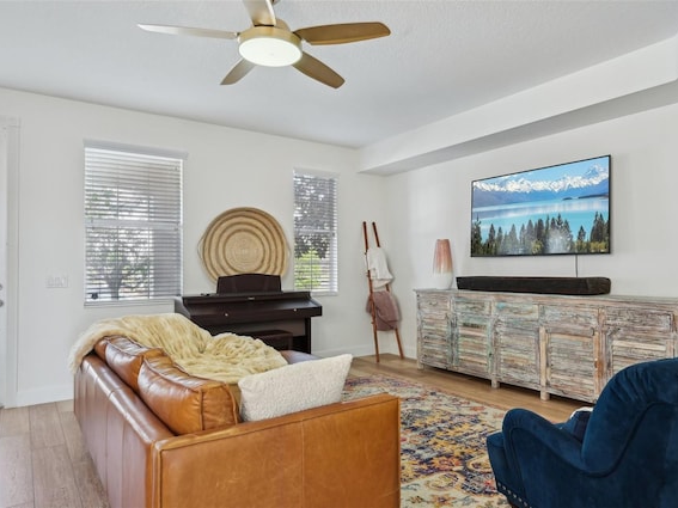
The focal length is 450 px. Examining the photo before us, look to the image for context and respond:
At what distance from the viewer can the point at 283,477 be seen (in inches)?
58.7

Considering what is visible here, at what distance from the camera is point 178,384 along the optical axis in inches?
61.3

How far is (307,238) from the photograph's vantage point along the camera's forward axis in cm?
565

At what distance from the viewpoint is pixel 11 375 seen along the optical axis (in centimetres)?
392

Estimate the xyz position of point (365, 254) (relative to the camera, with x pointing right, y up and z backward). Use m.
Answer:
(0.35, 0.00, -6.06)

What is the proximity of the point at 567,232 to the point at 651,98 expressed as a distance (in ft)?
4.06

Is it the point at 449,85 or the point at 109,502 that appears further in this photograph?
the point at 449,85

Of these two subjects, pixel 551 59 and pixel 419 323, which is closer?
pixel 551 59

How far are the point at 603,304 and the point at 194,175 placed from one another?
4.04m

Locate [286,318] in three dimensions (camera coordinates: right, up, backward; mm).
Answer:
(-542, -666, -4651)

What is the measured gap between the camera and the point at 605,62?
3.38m

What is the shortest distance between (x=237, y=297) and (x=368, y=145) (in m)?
2.67

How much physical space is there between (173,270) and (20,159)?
165 cm

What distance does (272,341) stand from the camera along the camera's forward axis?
4.51m

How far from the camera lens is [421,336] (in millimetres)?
5098

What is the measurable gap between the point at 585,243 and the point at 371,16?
268 centimetres

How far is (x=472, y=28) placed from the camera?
115 inches

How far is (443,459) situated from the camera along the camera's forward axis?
8.85ft

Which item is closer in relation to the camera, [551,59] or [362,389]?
[551,59]

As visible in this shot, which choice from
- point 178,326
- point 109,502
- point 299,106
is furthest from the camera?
point 299,106

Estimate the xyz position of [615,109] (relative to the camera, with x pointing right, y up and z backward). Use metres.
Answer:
(2.22, 1.16, -3.62)

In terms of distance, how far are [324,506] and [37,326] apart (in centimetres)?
363

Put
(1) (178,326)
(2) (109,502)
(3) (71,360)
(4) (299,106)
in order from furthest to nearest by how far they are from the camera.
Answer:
(4) (299,106) → (1) (178,326) → (3) (71,360) → (2) (109,502)
